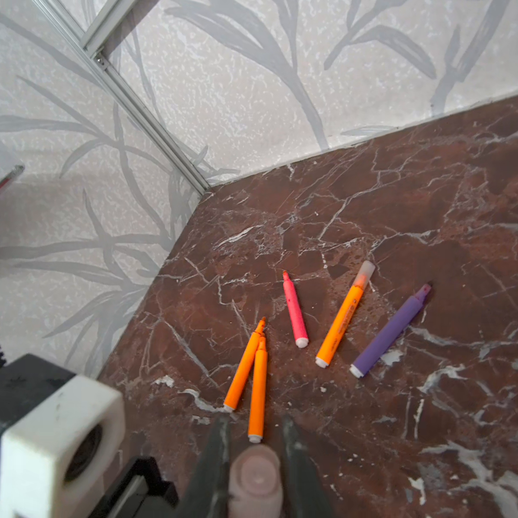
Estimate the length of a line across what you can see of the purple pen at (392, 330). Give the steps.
Actual size ≈ 12.0 cm
Edges: (354, 375), (431, 285)
Size in pixels = sqrt((431 - 354)^2 + (375 - 285)^2) = 118 px
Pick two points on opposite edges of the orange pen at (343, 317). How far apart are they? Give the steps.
Actual size ≈ 13.4 cm
Edges: (319, 365), (371, 262)
Size in pixels = sqrt((371 - 319)^2 + (365 - 262)^2) = 115 px
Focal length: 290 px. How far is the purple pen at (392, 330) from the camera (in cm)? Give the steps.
Distance = focal length * actual size / size in pixels = 290 * 12.0 / 118 = 29.5 cm
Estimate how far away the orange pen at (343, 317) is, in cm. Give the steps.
Distance = focal length * actual size / size in pixels = 290 * 13.4 / 115 = 33.8 cm
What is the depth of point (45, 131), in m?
0.598
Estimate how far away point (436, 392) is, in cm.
25.9
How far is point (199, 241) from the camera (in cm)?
67.4
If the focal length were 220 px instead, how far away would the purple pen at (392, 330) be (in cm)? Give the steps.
Distance = focal length * actual size / size in pixels = 220 * 12.0 / 118 = 22.4 cm
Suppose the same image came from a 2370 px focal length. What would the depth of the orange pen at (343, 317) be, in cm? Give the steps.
Distance = focal length * actual size / size in pixels = 2370 * 13.4 / 115 = 276.2 cm
